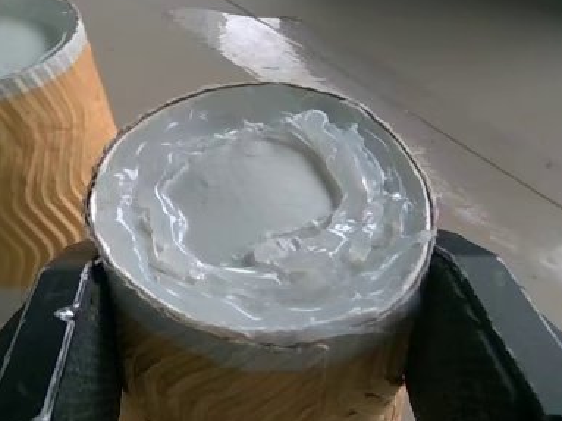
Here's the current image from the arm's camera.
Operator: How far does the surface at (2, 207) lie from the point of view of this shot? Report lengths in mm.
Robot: 143
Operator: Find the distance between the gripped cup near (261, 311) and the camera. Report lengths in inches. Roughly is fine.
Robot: 3
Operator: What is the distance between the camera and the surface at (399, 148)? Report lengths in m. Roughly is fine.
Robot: 0.10
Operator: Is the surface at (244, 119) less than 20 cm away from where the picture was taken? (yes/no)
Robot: yes
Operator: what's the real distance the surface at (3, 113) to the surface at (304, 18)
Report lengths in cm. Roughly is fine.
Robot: 21
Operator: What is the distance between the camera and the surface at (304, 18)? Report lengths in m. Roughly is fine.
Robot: 0.31
